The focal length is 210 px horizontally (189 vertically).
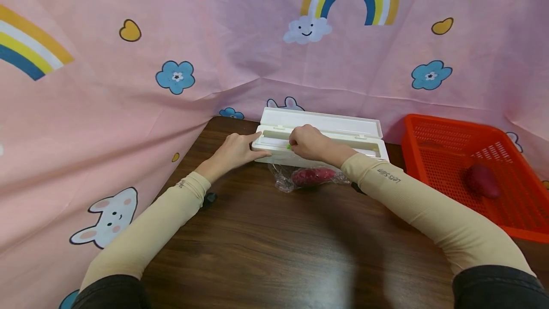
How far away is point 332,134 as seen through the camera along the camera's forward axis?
552 millimetres

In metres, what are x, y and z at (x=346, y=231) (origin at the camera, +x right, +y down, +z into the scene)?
(0.140, 0.189, 0.452)

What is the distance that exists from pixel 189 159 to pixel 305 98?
1.251ft

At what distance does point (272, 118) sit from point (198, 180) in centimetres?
27.7

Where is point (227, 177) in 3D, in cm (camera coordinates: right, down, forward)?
(-14.4, 6.9, 54.2)

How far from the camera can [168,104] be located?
454 millimetres

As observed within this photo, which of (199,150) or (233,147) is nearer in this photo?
(233,147)

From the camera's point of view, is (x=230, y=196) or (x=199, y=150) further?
(x=199, y=150)

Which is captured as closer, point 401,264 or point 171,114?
point 401,264

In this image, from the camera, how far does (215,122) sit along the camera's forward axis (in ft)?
2.248

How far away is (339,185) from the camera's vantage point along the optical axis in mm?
535

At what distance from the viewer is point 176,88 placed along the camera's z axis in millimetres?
449

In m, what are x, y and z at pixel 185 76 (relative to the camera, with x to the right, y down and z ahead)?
(-0.211, -0.188, 0.449)

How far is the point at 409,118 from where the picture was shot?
56.9cm

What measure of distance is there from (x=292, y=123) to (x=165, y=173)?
0.359 meters

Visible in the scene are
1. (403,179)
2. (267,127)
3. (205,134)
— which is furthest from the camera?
(205,134)

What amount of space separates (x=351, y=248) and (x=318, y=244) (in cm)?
7.0

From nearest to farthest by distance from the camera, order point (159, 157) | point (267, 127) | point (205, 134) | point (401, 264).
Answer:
1. point (401, 264)
2. point (159, 157)
3. point (267, 127)
4. point (205, 134)

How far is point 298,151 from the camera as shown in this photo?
43.1cm

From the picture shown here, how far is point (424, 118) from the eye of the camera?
591 mm

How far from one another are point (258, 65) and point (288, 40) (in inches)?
3.80

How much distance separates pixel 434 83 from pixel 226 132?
577 mm

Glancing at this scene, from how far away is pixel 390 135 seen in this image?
2.103ft
